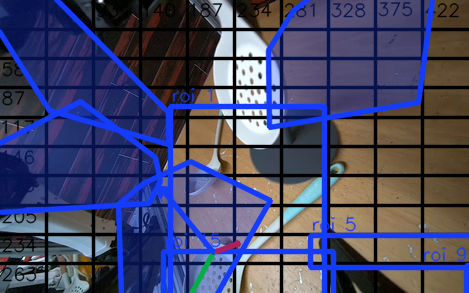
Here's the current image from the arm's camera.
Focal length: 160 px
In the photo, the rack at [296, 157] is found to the right of the gripper.
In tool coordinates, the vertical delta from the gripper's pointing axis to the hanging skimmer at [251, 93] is 56 mm up.
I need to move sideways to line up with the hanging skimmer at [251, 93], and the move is 14 mm to the right.
